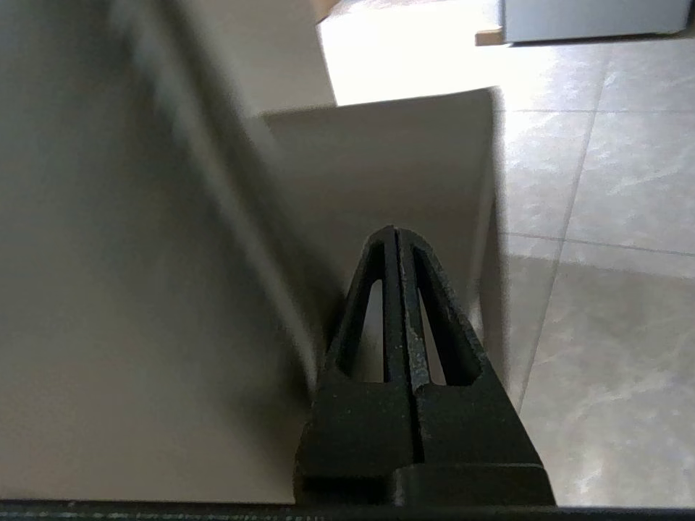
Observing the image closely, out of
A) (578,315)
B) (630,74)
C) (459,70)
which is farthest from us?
(459,70)

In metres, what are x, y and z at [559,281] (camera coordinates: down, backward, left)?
(0.046, -0.995, -0.457)

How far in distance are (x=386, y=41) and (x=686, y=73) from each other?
1297 mm

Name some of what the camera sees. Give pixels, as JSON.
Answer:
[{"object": "backrest", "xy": [73, 253]}]

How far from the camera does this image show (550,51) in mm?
1793

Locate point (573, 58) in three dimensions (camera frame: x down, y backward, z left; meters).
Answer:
(-0.740, -1.697, -0.828)

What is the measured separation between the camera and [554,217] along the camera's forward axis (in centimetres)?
113.9

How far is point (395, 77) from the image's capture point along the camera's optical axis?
1963 mm

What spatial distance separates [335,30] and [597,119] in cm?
168.3

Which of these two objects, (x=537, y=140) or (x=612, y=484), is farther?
(x=537, y=140)

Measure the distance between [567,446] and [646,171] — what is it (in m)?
0.79

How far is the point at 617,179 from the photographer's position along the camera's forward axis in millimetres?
1182

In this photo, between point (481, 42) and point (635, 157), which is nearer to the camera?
point (635, 157)

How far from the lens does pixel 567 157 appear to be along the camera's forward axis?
130.1 centimetres

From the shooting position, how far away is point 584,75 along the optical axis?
5.234ft

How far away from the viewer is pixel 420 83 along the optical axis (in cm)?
185.6

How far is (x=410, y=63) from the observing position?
2.02 m

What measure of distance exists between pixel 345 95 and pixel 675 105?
1.16 m
